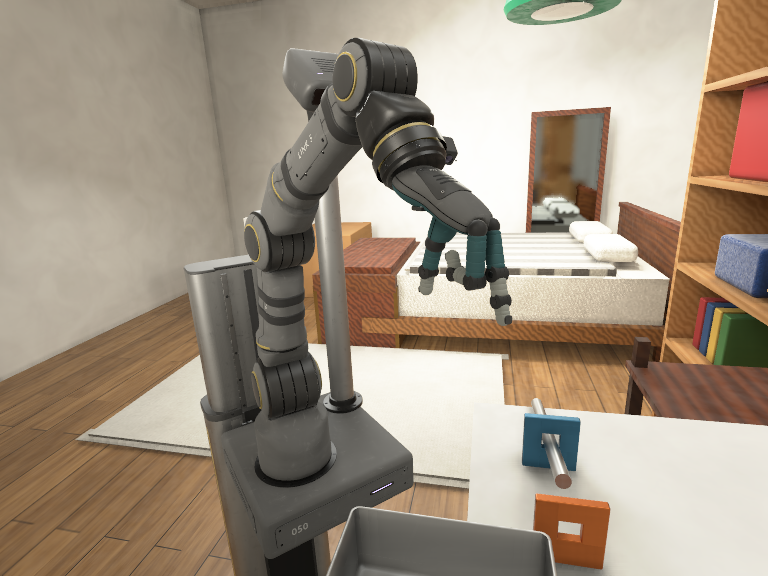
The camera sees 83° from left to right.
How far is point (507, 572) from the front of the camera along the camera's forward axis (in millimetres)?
488

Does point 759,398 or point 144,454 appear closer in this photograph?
point 759,398

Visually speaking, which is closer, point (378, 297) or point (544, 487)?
point (544, 487)

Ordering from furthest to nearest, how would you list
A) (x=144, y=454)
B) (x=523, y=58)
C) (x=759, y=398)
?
(x=523, y=58) → (x=144, y=454) → (x=759, y=398)

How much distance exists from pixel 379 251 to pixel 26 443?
262.8 centimetres

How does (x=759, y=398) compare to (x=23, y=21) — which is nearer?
(x=759, y=398)

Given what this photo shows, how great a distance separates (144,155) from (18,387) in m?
2.447

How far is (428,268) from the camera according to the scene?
40.4cm

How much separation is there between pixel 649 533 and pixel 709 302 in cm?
175.1

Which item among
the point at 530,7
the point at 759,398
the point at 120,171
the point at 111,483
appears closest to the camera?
the point at 759,398

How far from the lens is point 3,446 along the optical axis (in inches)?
94.10

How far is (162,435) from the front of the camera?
237.3 cm

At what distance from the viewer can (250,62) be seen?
5.213 metres

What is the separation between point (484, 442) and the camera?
2.468 ft

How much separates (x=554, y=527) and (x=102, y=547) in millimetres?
1935

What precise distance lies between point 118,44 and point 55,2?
61.1 cm

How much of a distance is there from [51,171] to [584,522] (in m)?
4.297

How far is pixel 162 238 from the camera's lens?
466.9 cm

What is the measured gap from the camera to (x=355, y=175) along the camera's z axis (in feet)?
17.498

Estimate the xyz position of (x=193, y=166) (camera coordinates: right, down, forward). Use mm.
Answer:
(-2243, -1431, 5134)

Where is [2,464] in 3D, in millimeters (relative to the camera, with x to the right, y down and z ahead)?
(-1962, 908, 2243)

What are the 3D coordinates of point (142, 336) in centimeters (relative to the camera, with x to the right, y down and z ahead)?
(-212.7, 42.7, 384.1)

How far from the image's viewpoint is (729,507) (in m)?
0.596
